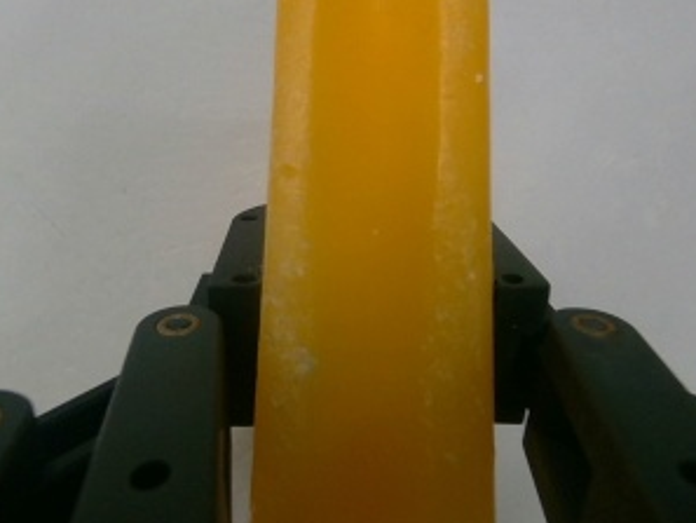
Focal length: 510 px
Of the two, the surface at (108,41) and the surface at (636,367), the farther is the surface at (108,41).
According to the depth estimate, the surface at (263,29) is 15 cm from the camera.
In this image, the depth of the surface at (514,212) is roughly 15 cm.
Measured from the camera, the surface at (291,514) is 7 cm away.
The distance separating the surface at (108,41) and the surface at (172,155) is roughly 4 cm.
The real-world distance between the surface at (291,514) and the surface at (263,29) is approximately 13 cm.
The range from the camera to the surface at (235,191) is 14 cm.
